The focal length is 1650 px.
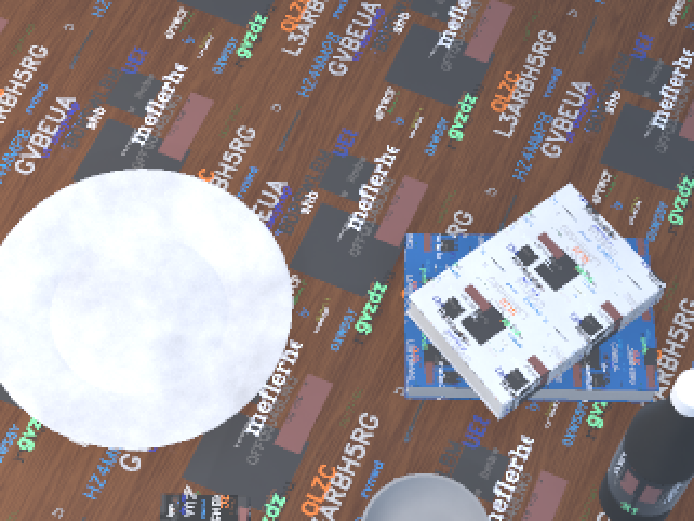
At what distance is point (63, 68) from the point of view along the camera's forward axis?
1.518 metres

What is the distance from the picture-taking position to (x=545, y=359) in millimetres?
1333

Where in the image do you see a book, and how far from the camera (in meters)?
[535,299], 1.358 meters

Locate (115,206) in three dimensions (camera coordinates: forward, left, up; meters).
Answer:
(1.440, 0.202, 0.047)

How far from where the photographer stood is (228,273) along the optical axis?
142.0 centimetres

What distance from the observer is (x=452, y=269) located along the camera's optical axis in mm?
1369

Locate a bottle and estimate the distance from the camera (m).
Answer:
(660, 455), 1.197 m

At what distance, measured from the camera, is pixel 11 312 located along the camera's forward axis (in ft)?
4.558

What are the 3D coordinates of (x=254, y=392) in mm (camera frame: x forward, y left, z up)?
(1353, 77, -109)

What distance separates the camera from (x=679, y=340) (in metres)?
1.409

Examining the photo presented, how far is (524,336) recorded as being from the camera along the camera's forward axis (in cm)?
134.2

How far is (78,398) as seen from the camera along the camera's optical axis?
53.55 inches
